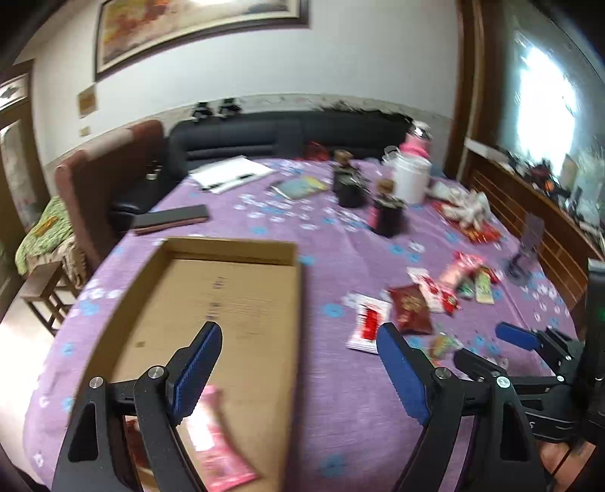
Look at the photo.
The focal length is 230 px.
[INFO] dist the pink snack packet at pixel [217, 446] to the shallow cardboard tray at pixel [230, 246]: 24.4 cm
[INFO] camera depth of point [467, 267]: 26.8 cm
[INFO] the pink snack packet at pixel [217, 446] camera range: 12.9 cm
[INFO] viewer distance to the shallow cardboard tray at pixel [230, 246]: 30.7 cm
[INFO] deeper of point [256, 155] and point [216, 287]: point [256, 155]
